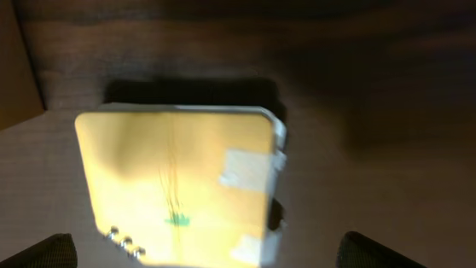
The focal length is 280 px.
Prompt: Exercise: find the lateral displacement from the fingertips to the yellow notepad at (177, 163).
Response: left: 0.011m

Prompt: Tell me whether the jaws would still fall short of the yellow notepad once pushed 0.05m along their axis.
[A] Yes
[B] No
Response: B

